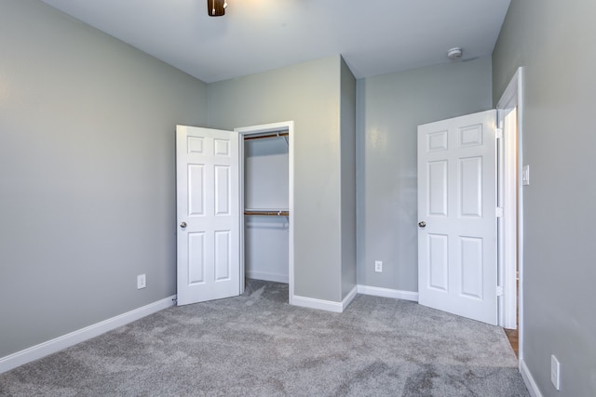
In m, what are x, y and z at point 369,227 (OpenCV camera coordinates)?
(0.84, 0.34, 3.57)

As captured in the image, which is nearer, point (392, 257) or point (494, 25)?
point (494, 25)

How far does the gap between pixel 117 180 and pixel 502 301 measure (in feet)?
11.9

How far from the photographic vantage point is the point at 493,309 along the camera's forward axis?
2.72 m

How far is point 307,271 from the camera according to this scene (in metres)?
3.23

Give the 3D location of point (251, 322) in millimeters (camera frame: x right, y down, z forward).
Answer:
(-429, 1152, 2816)

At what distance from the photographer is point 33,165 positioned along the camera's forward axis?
2.18 m

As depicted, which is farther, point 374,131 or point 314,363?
point 374,131

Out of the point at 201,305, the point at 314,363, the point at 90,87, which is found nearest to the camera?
the point at 314,363

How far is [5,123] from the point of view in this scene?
203cm

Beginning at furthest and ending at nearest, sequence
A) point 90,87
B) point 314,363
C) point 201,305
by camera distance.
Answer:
point 201,305 > point 90,87 > point 314,363

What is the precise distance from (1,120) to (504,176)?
12.7ft

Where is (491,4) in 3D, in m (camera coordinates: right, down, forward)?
(1.46, -1.47, 2.29)

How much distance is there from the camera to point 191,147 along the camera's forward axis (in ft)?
10.8

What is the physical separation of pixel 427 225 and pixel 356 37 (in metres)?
1.97

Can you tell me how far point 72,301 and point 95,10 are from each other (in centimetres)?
230

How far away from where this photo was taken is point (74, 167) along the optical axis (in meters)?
2.43

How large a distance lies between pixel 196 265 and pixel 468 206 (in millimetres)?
2861

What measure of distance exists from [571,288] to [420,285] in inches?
79.0

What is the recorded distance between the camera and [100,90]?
2621 millimetres

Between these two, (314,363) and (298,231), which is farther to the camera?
(298,231)

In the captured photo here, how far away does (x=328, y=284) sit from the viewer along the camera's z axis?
312 cm

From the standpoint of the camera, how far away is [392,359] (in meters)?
2.15
